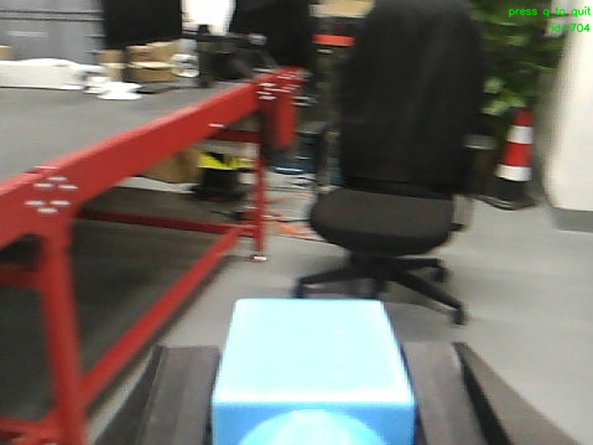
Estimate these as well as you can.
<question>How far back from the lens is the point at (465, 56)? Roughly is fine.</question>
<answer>207 centimetres</answer>
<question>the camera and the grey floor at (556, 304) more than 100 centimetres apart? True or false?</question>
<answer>true</answer>
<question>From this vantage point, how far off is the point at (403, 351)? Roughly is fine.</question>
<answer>11 centimetres</answer>
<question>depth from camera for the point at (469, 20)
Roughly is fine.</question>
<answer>205 centimetres</answer>
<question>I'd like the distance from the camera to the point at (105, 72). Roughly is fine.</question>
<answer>212 centimetres</answer>
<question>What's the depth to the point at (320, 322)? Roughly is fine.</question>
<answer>11 centimetres</answer>
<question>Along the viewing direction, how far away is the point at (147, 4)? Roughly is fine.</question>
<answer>196 centimetres</answer>
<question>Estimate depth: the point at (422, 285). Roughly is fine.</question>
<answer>212 centimetres</answer>
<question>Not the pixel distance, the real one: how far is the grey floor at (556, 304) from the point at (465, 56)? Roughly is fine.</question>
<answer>97 centimetres</answer>
